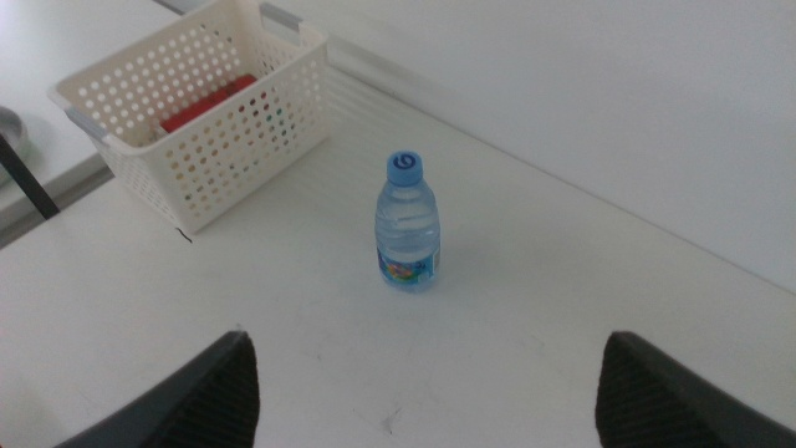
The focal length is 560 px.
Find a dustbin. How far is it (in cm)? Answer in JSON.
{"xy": [230, 157], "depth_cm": 61.7}
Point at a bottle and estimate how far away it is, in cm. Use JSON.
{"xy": [408, 224], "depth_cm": 50.4}
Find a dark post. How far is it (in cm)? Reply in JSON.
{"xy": [23, 168], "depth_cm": 60.6}
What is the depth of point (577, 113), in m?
0.62
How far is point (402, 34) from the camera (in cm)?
73.0
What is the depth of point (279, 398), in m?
0.52
